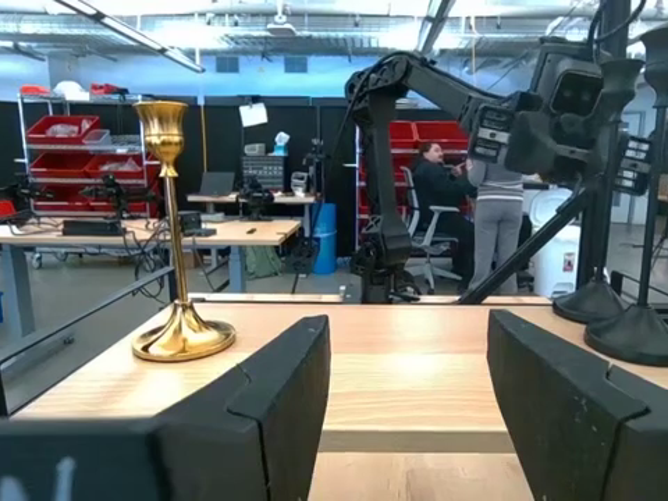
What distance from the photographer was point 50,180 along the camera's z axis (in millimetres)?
3931

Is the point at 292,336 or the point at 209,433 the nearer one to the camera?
the point at 209,433

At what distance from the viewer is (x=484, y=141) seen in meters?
0.462

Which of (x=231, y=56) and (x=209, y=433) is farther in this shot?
(x=231, y=56)

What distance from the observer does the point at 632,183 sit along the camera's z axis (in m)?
0.431

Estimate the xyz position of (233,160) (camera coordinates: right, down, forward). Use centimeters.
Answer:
(-101.7, -91.5, 469.9)

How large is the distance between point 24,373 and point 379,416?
297.7 centimetres

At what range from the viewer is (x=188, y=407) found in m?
0.064

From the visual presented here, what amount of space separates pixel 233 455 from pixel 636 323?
0.326 meters

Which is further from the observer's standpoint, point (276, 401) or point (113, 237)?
point (113, 237)

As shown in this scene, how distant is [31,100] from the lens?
183.17 inches

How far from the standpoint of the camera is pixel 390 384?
25.3 centimetres

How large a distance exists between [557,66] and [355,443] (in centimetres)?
44.8

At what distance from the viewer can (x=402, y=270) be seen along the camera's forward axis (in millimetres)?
796

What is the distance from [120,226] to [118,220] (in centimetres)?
15.0

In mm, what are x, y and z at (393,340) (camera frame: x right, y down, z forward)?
(42, 63, 315)

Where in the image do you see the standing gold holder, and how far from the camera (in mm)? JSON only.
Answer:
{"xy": [178, 266], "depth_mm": 314}

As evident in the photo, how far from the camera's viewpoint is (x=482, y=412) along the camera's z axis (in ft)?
0.714
